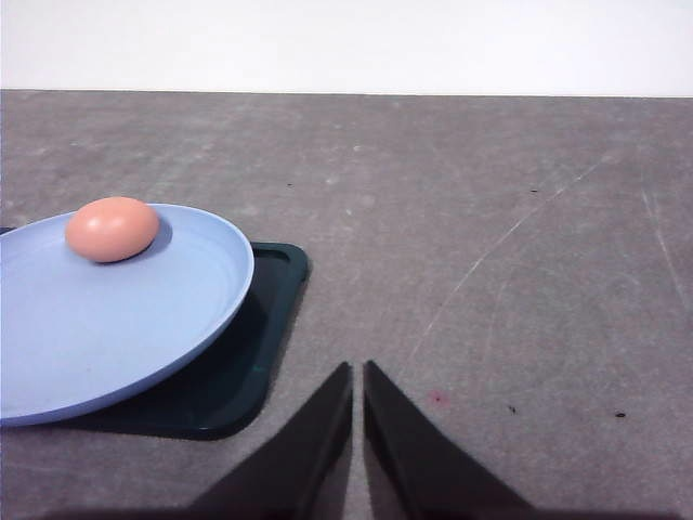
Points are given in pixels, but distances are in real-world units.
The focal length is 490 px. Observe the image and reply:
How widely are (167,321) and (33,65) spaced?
635mm

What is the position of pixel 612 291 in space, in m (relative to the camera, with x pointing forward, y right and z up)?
(0.327, 0.170, -0.022)

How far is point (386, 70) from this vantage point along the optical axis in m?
0.675

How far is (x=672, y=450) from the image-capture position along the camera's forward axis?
23.0 cm

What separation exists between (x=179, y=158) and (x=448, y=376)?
382 mm

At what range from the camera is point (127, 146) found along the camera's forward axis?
1.794 feet

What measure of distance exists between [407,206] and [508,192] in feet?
0.316

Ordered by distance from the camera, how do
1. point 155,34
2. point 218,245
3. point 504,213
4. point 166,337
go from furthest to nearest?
point 155,34 > point 504,213 > point 218,245 > point 166,337

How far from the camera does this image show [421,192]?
0.448 meters

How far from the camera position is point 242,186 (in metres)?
0.461

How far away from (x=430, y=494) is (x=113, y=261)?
0.333 meters

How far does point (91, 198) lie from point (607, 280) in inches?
17.02

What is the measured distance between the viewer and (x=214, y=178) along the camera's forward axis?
0.478m

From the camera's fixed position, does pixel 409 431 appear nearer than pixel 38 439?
Yes

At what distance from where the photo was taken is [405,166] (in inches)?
19.52

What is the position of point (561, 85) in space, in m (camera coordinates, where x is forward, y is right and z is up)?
(0.665, 0.277, 0.235)

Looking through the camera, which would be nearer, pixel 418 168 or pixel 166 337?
pixel 166 337

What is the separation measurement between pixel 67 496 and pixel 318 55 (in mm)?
600

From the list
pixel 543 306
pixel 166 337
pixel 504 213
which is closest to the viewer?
pixel 166 337

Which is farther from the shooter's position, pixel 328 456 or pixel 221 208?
pixel 221 208

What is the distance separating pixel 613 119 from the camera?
596 mm

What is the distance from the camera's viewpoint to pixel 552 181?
46.1 centimetres

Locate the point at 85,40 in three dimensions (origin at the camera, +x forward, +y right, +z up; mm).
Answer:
(688, -379, 305)
